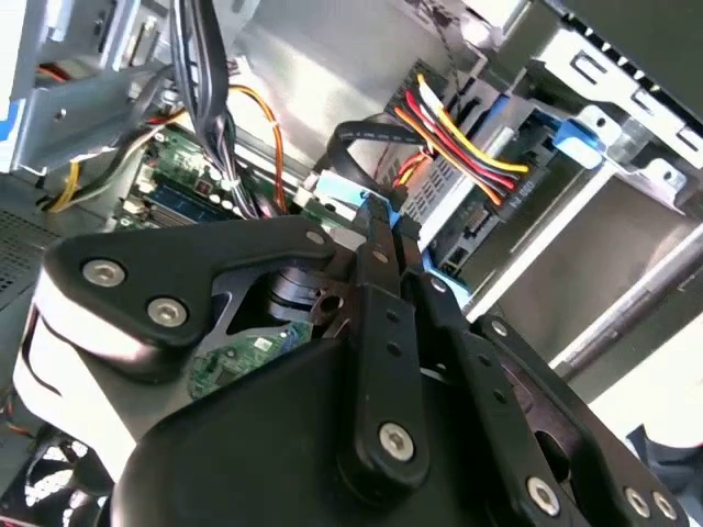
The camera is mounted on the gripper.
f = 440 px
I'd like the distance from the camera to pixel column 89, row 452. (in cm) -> 31.5 centimeters.
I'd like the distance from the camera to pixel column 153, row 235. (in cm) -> 8.4 centimeters.
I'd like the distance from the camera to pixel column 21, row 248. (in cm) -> 26.6 centimeters.
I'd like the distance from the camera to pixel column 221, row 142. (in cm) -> 22.5 centimeters.
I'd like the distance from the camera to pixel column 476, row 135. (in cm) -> 19.0 centimeters.
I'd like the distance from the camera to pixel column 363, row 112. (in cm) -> 30.0 centimeters.
